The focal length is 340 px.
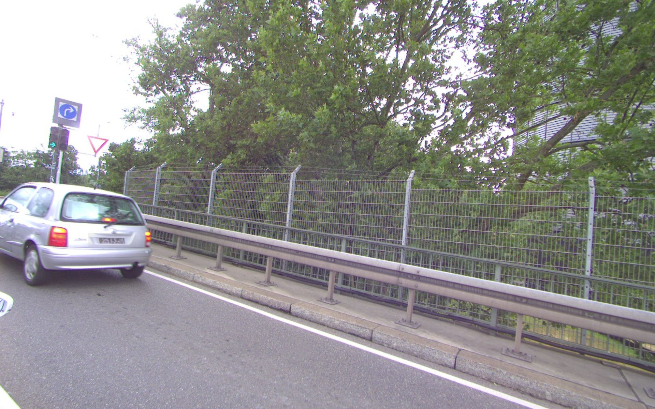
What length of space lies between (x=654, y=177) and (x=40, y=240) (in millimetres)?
9069

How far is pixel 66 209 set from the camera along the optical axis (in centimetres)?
459

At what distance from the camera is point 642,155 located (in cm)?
562

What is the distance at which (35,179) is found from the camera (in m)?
41.9

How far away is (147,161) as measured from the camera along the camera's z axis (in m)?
15.5

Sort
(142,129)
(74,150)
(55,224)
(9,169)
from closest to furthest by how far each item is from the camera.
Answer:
(55,224) → (142,129) → (9,169) → (74,150)

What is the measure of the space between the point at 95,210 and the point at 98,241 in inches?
28.3

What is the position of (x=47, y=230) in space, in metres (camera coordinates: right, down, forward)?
(-3.76, 0.22, 4.51)

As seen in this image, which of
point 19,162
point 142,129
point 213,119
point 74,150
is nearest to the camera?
point 213,119

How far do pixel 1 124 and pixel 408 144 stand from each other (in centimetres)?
2837

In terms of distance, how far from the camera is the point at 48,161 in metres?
42.1

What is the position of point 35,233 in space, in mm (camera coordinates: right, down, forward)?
(-4084, 269, 4679)

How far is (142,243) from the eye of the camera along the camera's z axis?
5058 millimetres

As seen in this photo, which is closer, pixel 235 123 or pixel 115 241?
pixel 115 241

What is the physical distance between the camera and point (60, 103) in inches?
534

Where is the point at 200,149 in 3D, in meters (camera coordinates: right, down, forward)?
(-5.00, -2.42, 13.06)

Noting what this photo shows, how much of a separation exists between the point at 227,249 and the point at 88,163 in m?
51.0

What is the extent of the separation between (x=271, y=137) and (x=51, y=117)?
1056cm

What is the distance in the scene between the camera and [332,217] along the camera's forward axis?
7997mm

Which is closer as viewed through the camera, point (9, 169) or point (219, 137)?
point (219, 137)

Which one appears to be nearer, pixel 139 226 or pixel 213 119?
pixel 139 226

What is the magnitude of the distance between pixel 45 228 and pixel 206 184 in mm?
15562

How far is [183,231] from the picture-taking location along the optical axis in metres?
7.28
